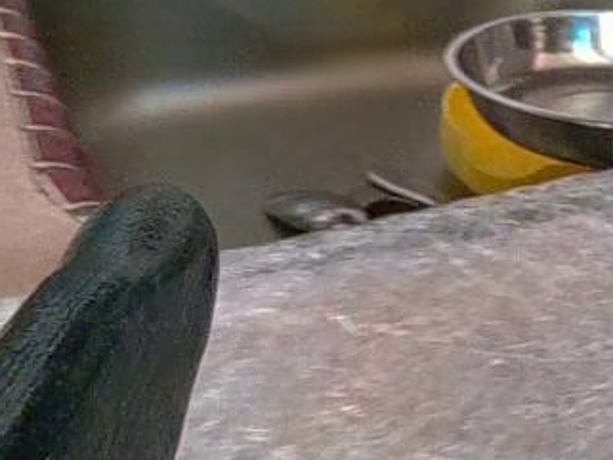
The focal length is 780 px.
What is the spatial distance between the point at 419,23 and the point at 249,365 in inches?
17.39

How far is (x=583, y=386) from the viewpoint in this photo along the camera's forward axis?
0.519 ft

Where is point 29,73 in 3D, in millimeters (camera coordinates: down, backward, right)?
(-51, -263, -90)

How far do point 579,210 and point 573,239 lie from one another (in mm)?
13

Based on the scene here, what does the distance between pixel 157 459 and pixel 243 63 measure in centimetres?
45.0

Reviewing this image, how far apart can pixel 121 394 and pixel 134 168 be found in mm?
399

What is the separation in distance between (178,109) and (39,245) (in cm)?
30.8

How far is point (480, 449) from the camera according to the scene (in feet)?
0.478

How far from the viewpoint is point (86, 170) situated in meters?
0.232

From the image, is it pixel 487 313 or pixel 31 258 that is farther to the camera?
pixel 31 258

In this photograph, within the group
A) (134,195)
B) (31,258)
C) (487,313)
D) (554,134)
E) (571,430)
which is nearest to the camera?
(134,195)

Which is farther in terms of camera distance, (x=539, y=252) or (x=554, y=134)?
(x=554, y=134)

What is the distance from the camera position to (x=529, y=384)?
0.518ft

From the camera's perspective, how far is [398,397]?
0.153 m

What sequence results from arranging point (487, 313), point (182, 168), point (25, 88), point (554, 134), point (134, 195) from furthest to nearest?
point (182, 168), point (554, 134), point (25, 88), point (487, 313), point (134, 195)

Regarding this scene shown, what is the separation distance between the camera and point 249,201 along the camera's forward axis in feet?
1.515

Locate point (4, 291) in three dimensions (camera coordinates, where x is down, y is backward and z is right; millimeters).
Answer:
(14, -188, -69)

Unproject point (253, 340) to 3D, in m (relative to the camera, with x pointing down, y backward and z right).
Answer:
(0.023, -0.162, -0.011)

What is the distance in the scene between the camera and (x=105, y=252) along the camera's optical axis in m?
0.084

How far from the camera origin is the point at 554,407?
154 mm

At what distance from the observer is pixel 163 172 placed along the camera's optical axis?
1.533 feet

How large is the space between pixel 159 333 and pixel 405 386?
0.083 m

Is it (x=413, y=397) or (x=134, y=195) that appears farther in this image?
(x=413, y=397)
